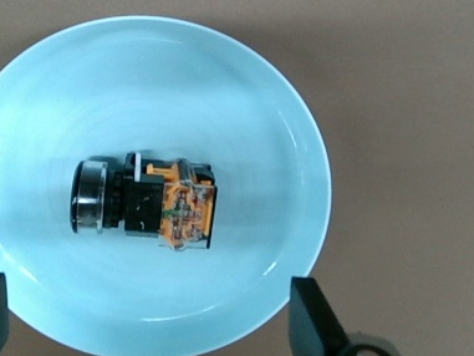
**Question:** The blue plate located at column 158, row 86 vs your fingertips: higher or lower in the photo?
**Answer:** Higher.

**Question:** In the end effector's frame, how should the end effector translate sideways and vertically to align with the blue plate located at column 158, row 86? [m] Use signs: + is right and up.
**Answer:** [-0.001, 0.064]

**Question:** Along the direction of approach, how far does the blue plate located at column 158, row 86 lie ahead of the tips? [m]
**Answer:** 0.081

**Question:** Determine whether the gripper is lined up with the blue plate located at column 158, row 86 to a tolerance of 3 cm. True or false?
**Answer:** False.

